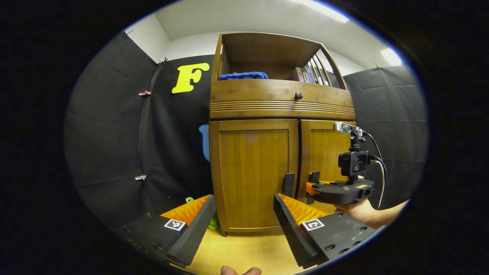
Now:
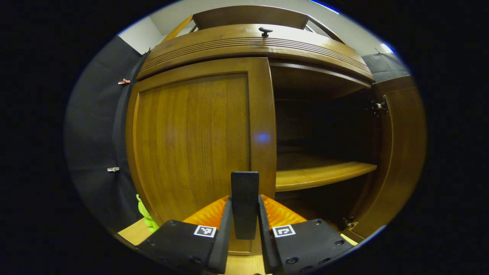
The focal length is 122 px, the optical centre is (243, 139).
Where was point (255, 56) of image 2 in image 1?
[292, 118]
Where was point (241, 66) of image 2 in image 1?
[285, 125]
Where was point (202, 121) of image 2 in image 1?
[268, 153]
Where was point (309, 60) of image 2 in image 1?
[317, 118]
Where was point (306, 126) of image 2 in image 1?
hidden
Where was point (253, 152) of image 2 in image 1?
[289, 166]
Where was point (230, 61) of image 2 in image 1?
[281, 122]
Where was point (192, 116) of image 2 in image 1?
[263, 151]
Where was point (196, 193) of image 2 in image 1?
[261, 187]
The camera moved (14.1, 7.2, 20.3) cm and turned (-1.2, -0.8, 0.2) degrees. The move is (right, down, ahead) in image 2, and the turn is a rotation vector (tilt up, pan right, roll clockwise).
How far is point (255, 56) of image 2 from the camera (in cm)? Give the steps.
Match in image 1: (292, 118)
Lens distortion: too large to triangulate
Estimated depth ≈ 16.0 cm
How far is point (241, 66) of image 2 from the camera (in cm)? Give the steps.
Match in image 1: (285, 125)
Lens distortion: too large to triangulate
Estimated depth ≈ 15.7 cm
